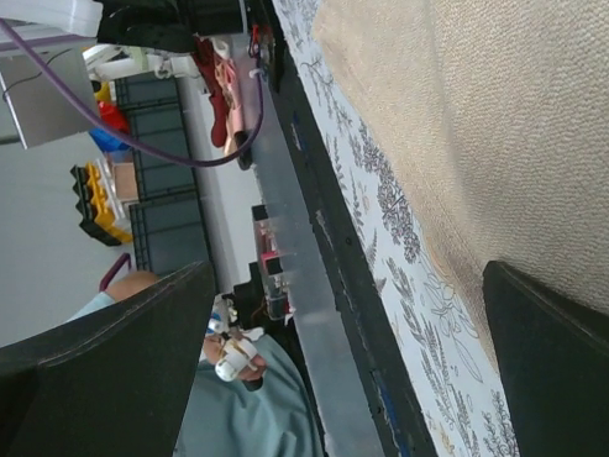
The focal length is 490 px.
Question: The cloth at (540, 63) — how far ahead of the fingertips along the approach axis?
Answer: 1.2cm

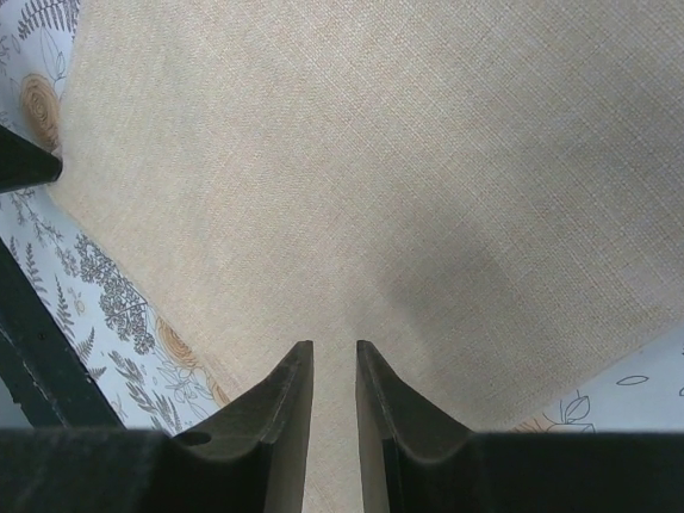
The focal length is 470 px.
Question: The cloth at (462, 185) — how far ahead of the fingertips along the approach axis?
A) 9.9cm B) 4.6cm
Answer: B

